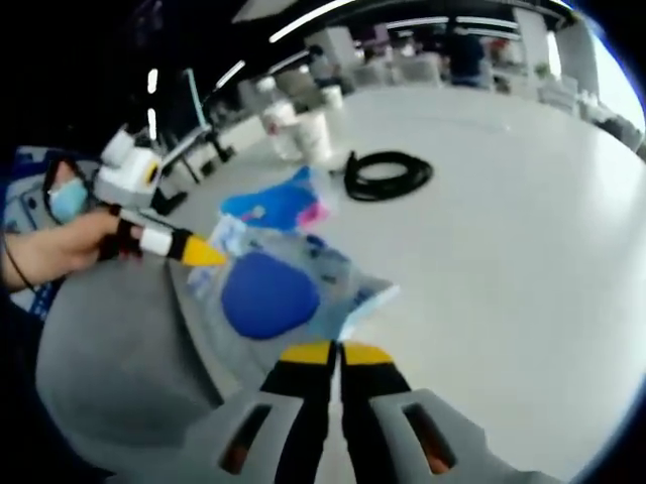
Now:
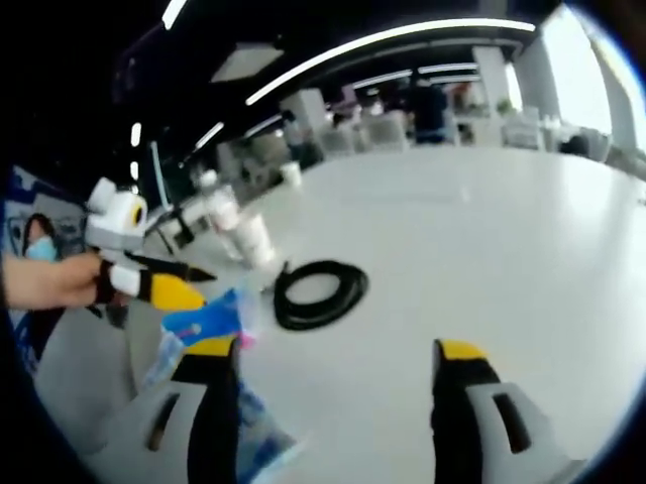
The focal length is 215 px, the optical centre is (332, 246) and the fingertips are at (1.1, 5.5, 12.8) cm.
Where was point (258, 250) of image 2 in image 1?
[320, 145]
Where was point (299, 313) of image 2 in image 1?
[370, 187]
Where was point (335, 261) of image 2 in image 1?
[401, 153]
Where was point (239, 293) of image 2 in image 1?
[310, 172]
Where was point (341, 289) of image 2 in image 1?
[409, 173]
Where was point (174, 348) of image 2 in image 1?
[234, 232]
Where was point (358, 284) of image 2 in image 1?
[423, 172]
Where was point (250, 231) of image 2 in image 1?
[313, 126]
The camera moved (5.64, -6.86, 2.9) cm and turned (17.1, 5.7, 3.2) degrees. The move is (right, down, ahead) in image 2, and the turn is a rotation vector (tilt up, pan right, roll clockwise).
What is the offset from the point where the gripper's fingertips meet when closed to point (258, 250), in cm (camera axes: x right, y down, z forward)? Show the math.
In image 1: (320, 145)
Lens distortion: small
With the camera's turn undone = (320, 145) rotated by (-17.1, -5.7, -3.2) degrees = (297, 216)
Disparity in x = 297 - 258 = 39 px
Pixels from centre = 297 - 332 = -35 px
Depth = (focal length * move right - pixels from centre * move ahead) / disparity = (215 * 5.64 - (-35) * 2.9) / 39 = (1212.6 - (-101.5)) / 39 = 1314.1 / 39 = 33.7 cm
Right of the camera ≈ -12.0 cm
Down from the camera ≈ 0.7 cm
From the fingertips = (right, down, depth) - fingertips = (-12.0, 0.7, 33.7) - (1.1, 5.5, 12.8) = (-13.1, -4.8, 20.9) cm
If I closed now, would that point be between the fingertips? no
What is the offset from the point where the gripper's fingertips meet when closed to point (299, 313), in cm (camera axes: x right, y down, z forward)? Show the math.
In image 1: (370, 187)
Lens distortion: too large to triangulate
Depth by eye ≈ 22.0 cm
Right of the camera ≈ -3.5 cm
Down from the camera ≈ 7.2 cm
From the fingertips = (right, down, depth) - fingertips = (-3.5, 7.2, 22.0) - (1.1, 5.5, 12.8) = (-4.6, 1.7, 9.2) cm
If I closed now, would that point be between the fingertips? no
